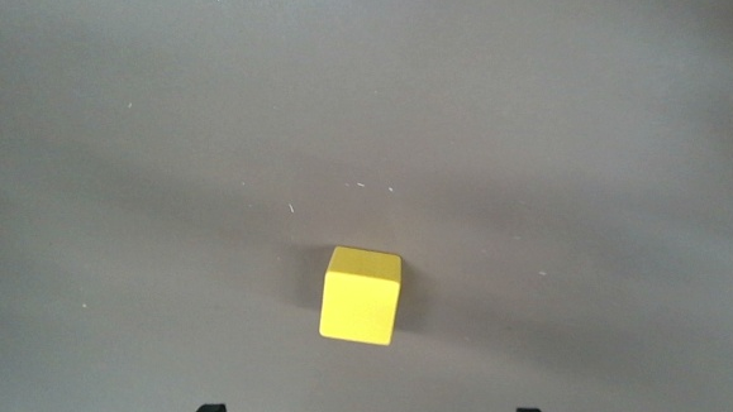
### How broad is the block at <363, 278> in cm? Tell me briefly.
Best guess: 4.9cm.

